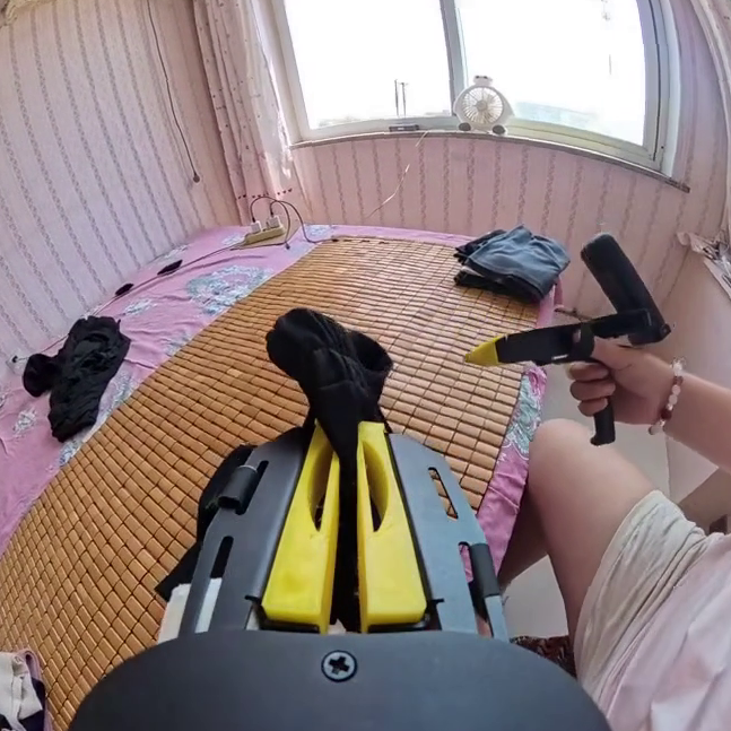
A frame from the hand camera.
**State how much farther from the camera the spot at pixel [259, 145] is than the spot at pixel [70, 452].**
Approximately 119 cm.

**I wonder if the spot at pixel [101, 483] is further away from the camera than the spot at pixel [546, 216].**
No.

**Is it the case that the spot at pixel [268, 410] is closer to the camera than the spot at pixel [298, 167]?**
Yes.

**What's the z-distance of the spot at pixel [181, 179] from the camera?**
Approximately 178 cm.

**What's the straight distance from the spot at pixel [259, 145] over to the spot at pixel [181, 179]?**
Approximately 57 cm.

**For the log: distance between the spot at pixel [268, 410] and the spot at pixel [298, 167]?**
Approximately 200 cm.

